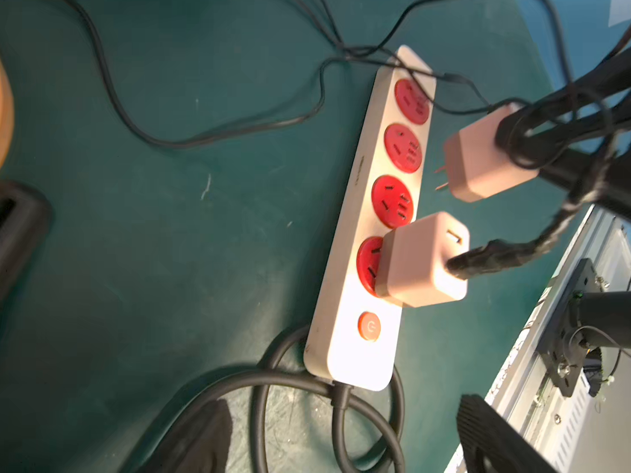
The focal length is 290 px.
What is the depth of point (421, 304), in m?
0.161
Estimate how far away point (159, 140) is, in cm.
15.0
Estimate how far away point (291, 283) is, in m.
0.178
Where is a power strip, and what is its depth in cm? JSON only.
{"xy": [353, 360], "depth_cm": 15.8}
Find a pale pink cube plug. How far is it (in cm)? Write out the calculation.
Position in the image: (481, 160)
Endpoints: (473, 123), (502, 191)
Apparent size = √((502 − 473)² + (191 − 123)²) = 74 px
Physical size ≈ 4.3 cm
Distance from the camera = focal length × physical size ÷ apparent size = 290 × 4.3 ÷ 74 = 16.9 cm
